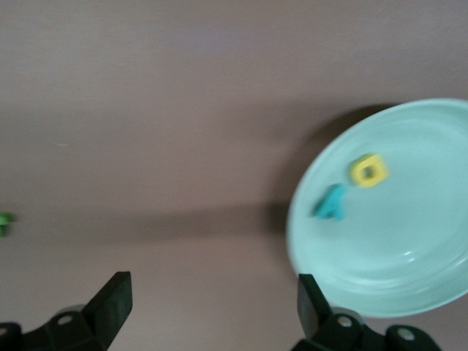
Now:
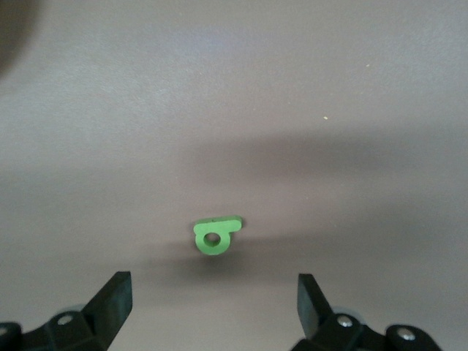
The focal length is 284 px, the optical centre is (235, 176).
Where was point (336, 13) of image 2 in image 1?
[58, 64]
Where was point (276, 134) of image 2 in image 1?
[27, 154]
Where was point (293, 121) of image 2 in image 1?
[39, 145]
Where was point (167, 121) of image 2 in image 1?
out of view
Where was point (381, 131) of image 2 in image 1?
[110, 158]
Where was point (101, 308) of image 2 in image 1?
on the gripper
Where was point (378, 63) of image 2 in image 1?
[99, 106]
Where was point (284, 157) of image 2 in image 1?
[37, 172]
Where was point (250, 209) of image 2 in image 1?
[17, 208]
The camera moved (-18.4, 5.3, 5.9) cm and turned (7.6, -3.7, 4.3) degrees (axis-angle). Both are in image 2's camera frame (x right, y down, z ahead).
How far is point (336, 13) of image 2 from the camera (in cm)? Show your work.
In image 1: (58, 64)
Lens distortion: small
With the camera's turn undone = (58, 64) rotated by (-7.6, 3.7, -4.3) degrees = (83, 120)
Disparity in x = 83 - 336 = -253 px
Pixels from centre = 83 - 235 = -152 px
Depth = (focal length * move right - pixels from centre * move ahead) / disparity = (284 * (-18.4) - (-152) * 5.9) / (-253) = (-5225.6 - (-896.8)) / (-253) = -4328.8 / (-253) = 17.1 cm
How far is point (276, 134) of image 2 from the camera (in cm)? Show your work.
In image 1: (27, 154)
Lens distortion: small
With the camera's turn undone = (27, 154) rotated by (-7.6, 3.7, -4.3) degrees = (54, 206)
Disparity in x = 54 - 276 = -222 px
Pixels from centre = 54 - 235 = -181 px
Depth = (focal length * move right - pixels from centre * move ahead) / disparity = (284 * (-18.4) - (-181) * 5.9) / (-222) = (-5225.6 - (-1067.9)) / (-222) = -4157.7 / (-222) = 18.7 cm
